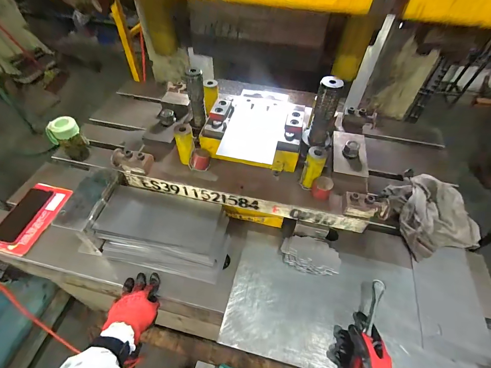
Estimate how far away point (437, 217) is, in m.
0.654
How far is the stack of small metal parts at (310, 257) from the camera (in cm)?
61.6
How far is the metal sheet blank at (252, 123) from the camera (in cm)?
62.3
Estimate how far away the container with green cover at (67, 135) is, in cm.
78.6
